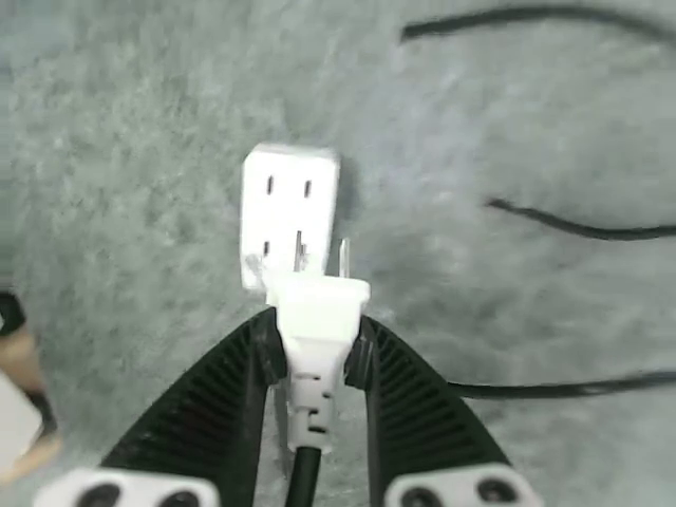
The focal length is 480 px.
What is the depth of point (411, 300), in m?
0.197
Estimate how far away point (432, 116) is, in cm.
16.7
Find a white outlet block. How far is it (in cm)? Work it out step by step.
Location: (289, 189)
Edges: (241, 215), (332, 222)
Span in the image = √((332 − 241)² + (222 − 215)²) = 91 px
Physical span ≈ 3.1 cm
Distance from the camera = focal length × physical span ÷ span in the image = 480 × 3.1 ÷ 91 = 16.4 cm
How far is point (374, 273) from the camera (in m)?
0.192
